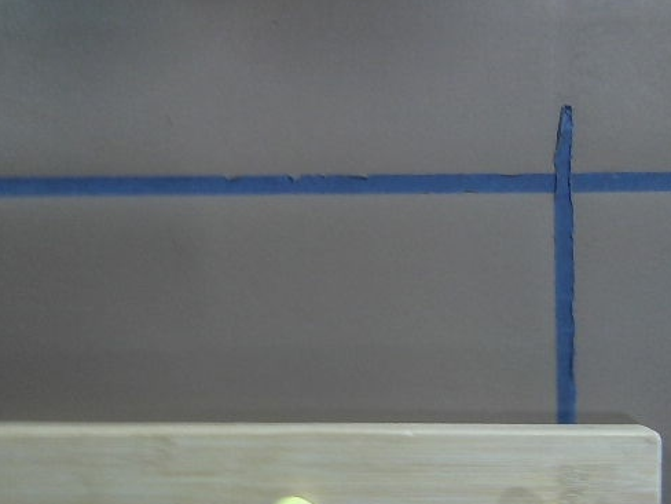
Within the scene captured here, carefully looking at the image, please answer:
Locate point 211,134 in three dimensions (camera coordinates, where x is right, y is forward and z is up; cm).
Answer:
(-6.2, 32.3, 5.8)

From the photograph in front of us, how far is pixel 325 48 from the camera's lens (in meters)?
0.327

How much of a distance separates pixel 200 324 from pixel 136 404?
0.163 ft

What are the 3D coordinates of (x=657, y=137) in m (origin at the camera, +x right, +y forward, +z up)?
(0.163, 0.323, 0.058)

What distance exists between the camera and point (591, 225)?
0.320m

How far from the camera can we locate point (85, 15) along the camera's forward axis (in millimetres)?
327

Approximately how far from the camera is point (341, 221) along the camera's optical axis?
32.0cm

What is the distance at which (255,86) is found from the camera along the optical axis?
1.067ft

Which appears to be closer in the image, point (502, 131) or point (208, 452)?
point (208, 452)

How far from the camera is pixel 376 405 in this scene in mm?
313

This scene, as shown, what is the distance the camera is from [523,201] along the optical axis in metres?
0.321

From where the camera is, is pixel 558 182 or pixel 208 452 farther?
pixel 558 182

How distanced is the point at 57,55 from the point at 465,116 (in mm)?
206

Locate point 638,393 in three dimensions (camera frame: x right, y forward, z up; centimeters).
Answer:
(15.1, 31.3, -7.0)

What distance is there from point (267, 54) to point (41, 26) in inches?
4.44

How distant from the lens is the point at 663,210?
32.0 cm

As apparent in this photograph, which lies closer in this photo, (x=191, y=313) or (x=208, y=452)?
(x=208, y=452)

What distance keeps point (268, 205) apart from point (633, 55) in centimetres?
19.9

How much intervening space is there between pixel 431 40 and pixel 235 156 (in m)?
0.114

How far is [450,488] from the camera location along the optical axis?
11.44 inches

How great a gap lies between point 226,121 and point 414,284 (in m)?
0.124
